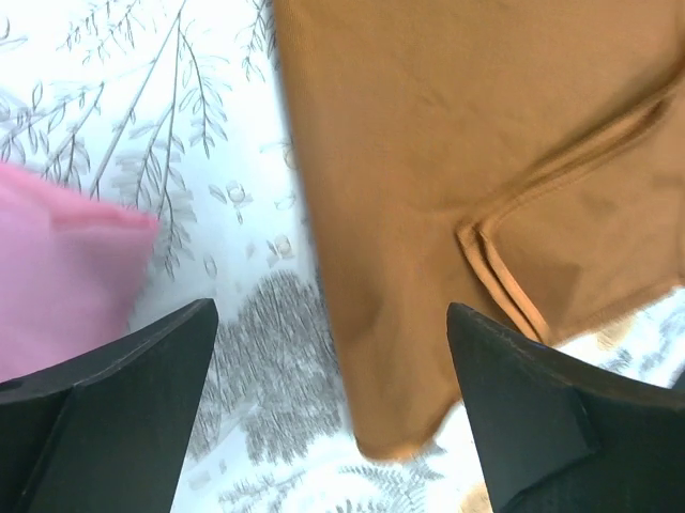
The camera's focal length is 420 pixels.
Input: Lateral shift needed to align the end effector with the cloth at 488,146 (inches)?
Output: 2.8 inches right
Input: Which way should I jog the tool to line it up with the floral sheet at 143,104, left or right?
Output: left
